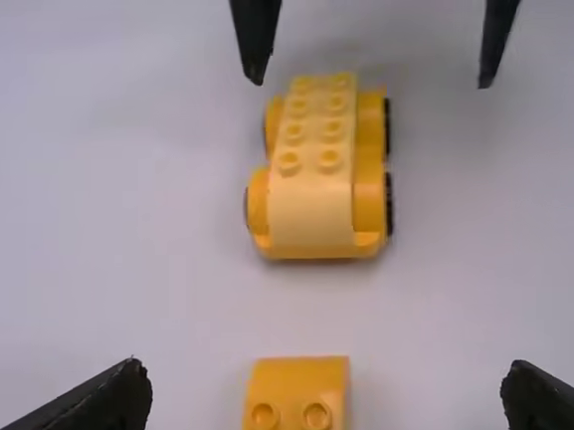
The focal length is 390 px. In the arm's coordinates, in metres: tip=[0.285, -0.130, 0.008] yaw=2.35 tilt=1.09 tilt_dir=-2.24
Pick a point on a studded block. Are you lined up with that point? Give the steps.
Studded block: at (293, 418)
Spot straight below the gripper: (344, 408)
Error right in the image ≈ -0.015 m
Error up in the image ≈ -0.002 m
Image right, in the arm's axes = (cos(yaw), sin(yaw)) = (cos(2.35), sin(2.35)) = (-0.703, 0.711)
Image up, in the arm's axes = (-sin(yaw), cos(yaw)) = (-0.711, -0.703)
Move = error right × image right + error up × image up = -0.015 × (-0.703, 0.711) + (-0.002) × (-0.711, -0.703) = (0.012, -0.009) m
Target = tip + move = (0.285, -0.130) + (0.012, -0.009) = (0.297, -0.139) m
Length of the move = √(0.012² + (-0.009)²) = 0.015 m
Lined up (within 0.02 m)? 0.015 < 0.02, so yes
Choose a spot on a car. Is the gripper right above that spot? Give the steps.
Car: at (314, 180)
Spot straight below the gripper: (344, 408)
Error right in the image ≈ -0.004 m
Error up in the image ≈ 0.076 m
Image right, in the arm's axes = (cos(yaw), sin(yaw)) = (cos(2.35), sin(2.35)) = (-0.703, 0.711)
Image up, in the arm's axes = (-sin(yaw), cos(yaw)) = (-0.711, -0.703)
Move = error right × image right + error up × image up = -0.004 × (-0.703, 0.711) + 0.076 × (-0.711, -0.703) = (-0.051, -0.056) m
Target = tip + move = (0.285, -0.130) + (-0.051, -0.056) = (0.234, -0.186) m
Length of the move = √((-0.051)² + (-0.056)²) = 0.076 m
Lined up (within 0.02 m)? 0.076 ≥ 0.02, so no
